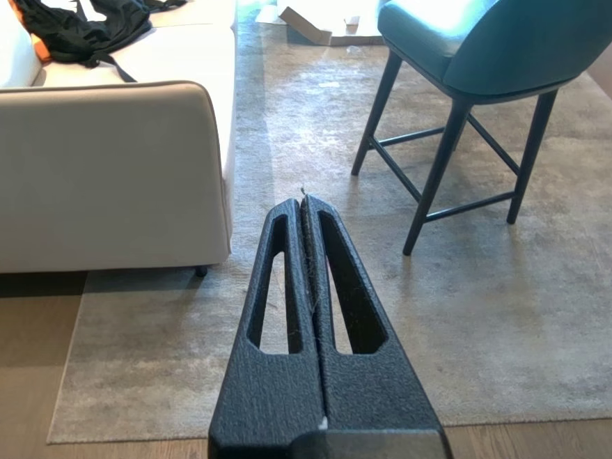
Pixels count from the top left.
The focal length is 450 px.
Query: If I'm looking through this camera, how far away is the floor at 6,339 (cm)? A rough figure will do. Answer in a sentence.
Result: The camera is 113 cm from the floor at 6,339.
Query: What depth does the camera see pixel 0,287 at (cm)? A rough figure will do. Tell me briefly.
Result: Around 123 cm.
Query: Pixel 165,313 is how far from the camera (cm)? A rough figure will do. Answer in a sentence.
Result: I'd say 120 cm.
